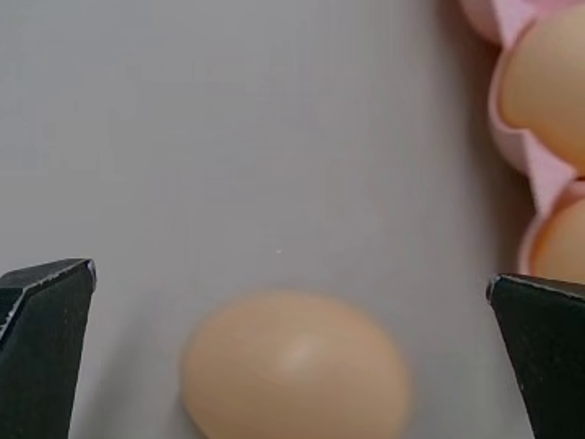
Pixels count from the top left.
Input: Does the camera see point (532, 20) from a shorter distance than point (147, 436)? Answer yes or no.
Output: no
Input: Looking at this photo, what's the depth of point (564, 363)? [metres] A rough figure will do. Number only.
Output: 0.08
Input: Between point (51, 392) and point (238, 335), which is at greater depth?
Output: point (238, 335)
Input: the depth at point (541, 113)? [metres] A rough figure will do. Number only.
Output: 0.16
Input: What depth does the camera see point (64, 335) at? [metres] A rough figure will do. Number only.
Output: 0.08
